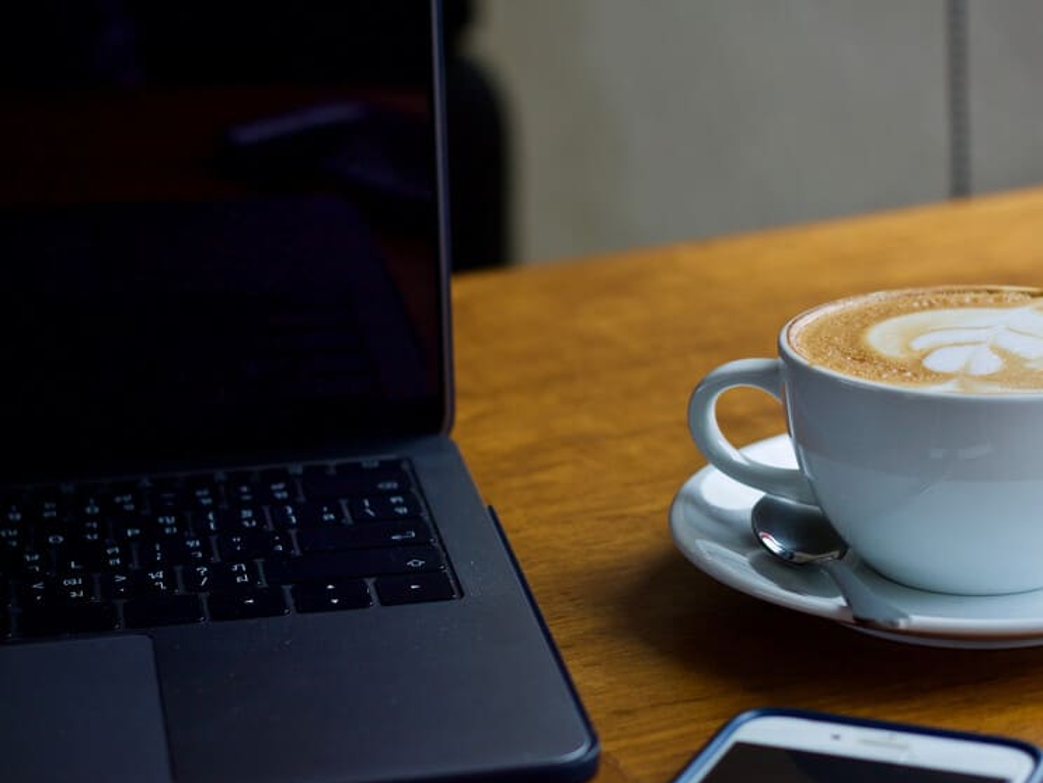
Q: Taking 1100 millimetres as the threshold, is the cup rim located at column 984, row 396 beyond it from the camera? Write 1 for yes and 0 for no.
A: 0
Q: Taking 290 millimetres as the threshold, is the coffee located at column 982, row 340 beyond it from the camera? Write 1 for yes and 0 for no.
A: 1
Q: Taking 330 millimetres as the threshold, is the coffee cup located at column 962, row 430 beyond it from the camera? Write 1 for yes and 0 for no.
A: 1
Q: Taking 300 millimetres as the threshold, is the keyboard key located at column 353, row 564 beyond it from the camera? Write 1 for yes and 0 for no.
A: 1
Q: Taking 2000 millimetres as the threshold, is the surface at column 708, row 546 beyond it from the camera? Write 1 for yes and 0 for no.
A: 0
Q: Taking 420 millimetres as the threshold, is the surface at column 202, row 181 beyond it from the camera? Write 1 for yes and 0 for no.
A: 1
